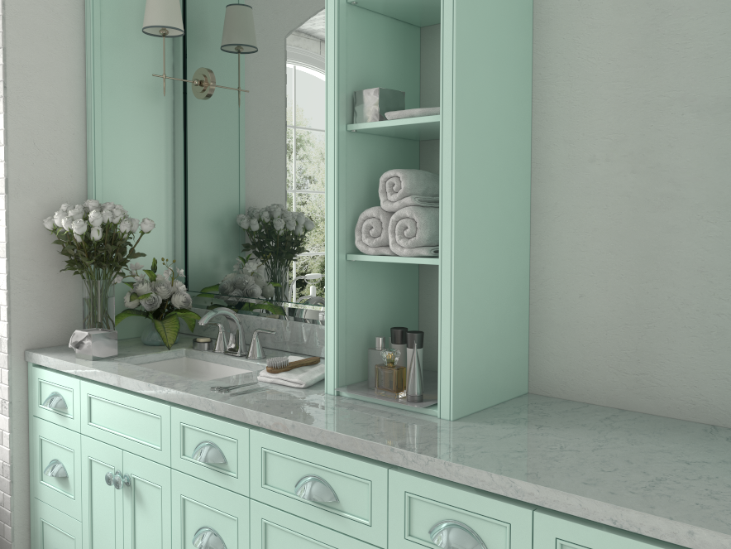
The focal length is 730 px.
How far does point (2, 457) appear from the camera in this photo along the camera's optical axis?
10.5ft

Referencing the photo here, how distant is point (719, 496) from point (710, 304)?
0.66 m

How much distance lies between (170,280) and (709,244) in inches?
98.6

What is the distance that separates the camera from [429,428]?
2005mm

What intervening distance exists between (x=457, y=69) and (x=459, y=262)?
21.1 inches

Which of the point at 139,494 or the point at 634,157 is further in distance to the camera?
the point at 139,494

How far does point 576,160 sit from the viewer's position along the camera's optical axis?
2.25m

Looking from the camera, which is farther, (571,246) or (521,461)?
(571,246)

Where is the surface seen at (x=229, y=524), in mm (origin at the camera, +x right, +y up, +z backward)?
(-423, -776, -2314)

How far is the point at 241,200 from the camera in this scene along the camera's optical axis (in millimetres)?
3297

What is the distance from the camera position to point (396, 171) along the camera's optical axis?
2228mm

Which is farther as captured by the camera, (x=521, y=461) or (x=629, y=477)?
(x=521, y=461)

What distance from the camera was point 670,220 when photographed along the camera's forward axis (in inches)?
81.6

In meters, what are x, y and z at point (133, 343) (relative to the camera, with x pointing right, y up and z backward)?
(-1.05, -0.31, -3.34)

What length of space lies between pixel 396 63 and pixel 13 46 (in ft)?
5.50

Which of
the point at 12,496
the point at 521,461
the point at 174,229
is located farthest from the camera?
the point at 174,229

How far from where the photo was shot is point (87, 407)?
2846 millimetres

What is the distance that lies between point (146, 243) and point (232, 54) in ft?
3.21

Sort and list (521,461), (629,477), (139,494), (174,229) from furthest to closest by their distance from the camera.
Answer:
1. (174,229)
2. (139,494)
3. (521,461)
4. (629,477)

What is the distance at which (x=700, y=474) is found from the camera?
64.7 inches

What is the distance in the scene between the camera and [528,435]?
1943 millimetres

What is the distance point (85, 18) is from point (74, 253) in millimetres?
1055

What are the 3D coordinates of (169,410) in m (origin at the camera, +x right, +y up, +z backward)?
(-0.66, -0.45, -2.48)
